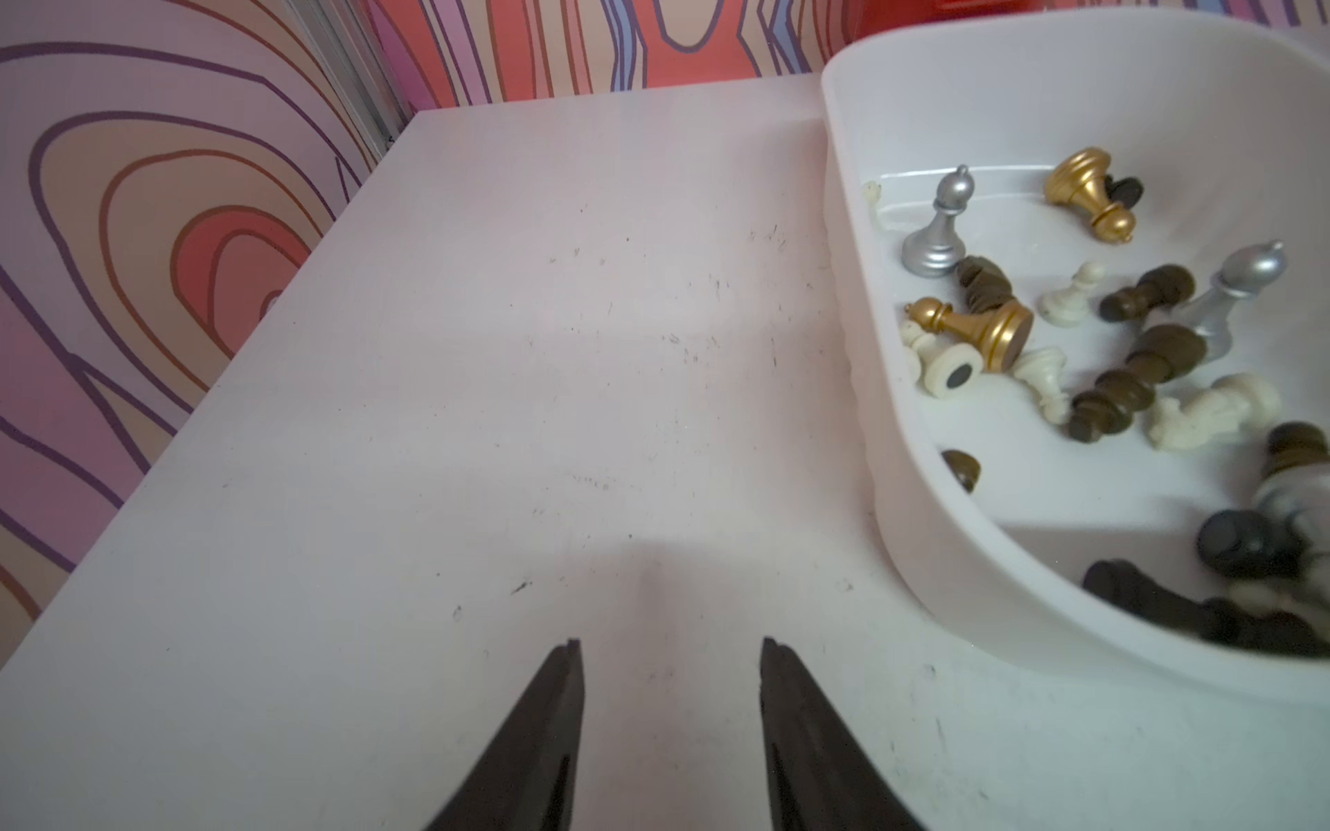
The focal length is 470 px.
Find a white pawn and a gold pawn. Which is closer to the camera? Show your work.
White pawn: at (1064, 307), depth ≈ 18.5 cm
Gold pawn: at (1074, 185), depth ≈ 21.3 cm
Compare the depths: 18.5 < 21.3
Answer: white pawn
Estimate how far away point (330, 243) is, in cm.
29.2
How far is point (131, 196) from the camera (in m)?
0.24
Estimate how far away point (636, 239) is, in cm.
25.5
